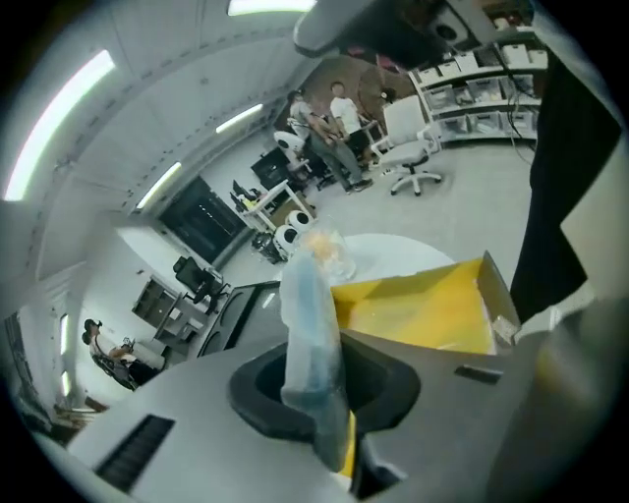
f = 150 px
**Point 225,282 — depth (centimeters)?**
301.7 centimeters

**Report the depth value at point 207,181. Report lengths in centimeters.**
353.0 centimeters

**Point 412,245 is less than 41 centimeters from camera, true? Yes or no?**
Yes

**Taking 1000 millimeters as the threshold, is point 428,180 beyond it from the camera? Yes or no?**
Yes

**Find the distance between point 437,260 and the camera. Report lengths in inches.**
7.9 inches

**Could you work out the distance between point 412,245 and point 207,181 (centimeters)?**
513.9 centimeters

